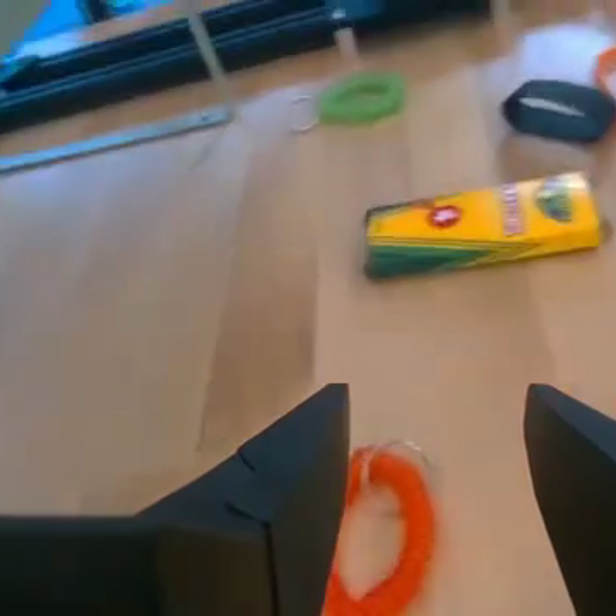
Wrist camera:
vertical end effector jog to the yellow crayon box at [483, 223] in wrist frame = Up by 11 mm.
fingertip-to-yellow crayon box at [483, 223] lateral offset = Right by 31 mm.
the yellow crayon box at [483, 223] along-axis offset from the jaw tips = 136 mm.
